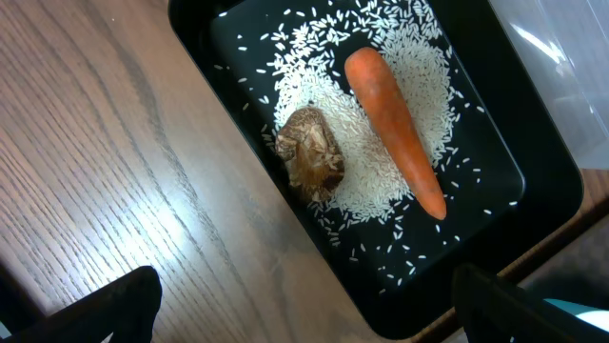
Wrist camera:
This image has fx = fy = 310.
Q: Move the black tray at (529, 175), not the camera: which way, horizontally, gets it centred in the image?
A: Left.
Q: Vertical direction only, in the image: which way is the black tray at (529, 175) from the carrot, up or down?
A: Down.
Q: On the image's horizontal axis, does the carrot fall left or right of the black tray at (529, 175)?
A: Left.
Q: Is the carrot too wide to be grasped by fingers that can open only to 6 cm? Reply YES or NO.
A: NO.
